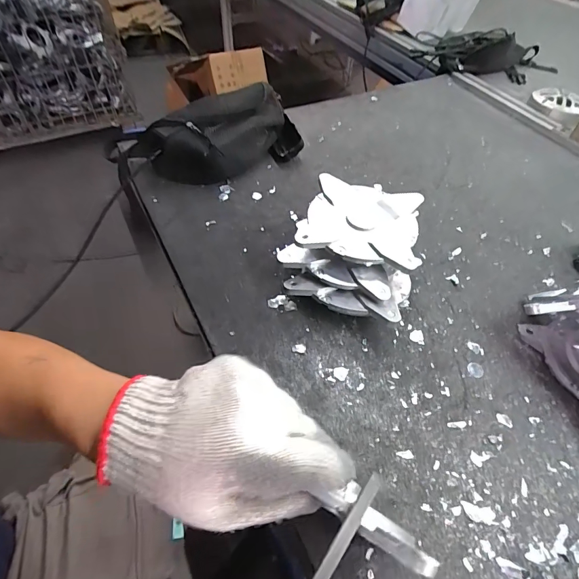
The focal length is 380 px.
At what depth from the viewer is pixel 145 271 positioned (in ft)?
4.920

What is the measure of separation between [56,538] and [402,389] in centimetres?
41.6

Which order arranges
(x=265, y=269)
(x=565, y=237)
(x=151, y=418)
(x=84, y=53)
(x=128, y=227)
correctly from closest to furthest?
(x=151, y=418) < (x=265, y=269) < (x=565, y=237) < (x=128, y=227) < (x=84, y=53)

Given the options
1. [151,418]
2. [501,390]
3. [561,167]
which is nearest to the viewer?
[151,418]

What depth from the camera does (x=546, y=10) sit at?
1209mm

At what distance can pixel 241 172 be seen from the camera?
63.6 cm

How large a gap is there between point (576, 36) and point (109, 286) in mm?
1805

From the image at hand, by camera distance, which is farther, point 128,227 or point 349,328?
point 128,227

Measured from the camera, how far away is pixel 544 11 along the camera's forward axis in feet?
3.977

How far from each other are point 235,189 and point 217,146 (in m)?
0.070

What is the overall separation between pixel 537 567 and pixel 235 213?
0.532m

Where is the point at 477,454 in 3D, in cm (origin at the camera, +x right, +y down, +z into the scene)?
(19.0, 16.7, 37.9)

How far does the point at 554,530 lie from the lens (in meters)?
0.337

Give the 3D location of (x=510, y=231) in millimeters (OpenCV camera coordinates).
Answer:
(341, -90, 585)

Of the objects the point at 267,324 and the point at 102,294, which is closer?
the point at 267,324

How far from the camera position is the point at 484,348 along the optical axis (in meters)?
0.456

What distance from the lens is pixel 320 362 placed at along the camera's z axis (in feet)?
1.431

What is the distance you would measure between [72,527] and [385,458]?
35.8cm

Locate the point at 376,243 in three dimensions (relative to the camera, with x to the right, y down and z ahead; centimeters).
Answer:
(10.3, -5.4, 45.1)

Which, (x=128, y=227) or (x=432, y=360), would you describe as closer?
(x=432, y=360)

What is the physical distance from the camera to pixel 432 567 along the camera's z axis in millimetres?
207

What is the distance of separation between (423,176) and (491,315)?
282 millimetres

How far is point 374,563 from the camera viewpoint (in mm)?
320
